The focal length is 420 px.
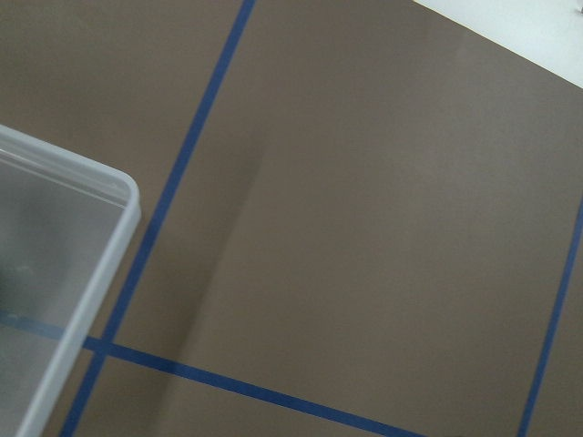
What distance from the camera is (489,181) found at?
0.42 metres

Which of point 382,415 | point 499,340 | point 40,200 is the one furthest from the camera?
point 499,340

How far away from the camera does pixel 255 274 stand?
365mm

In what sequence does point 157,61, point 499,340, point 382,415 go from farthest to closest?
1. point 499,340
2. point 382,415
3. point 157,61

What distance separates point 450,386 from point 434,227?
0.495ft

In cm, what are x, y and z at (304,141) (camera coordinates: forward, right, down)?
(38.2, 1.1, -7.2)

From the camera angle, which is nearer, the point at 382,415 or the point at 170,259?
the point at 170,259

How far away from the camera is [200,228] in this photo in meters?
0.36

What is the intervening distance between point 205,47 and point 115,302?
8.96 inches

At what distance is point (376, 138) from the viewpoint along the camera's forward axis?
398 millimetres

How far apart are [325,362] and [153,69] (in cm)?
29.3

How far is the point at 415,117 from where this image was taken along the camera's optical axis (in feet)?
1.34

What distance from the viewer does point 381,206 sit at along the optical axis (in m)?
0.39

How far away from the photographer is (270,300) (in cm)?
36.7

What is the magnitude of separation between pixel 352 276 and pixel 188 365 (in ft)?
0.53

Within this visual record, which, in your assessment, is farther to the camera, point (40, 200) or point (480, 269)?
point (480, 269)

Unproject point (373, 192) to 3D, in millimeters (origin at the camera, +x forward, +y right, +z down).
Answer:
(394, 76, -26)

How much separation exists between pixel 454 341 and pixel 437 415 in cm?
7.0

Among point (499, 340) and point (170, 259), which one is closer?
point (170, 259)

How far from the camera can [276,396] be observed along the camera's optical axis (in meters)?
0.36

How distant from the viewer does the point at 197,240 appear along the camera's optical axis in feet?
1.17

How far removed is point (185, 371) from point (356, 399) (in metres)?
0.15

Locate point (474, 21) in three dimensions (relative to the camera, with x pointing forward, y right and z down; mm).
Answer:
(431, 186, -204)
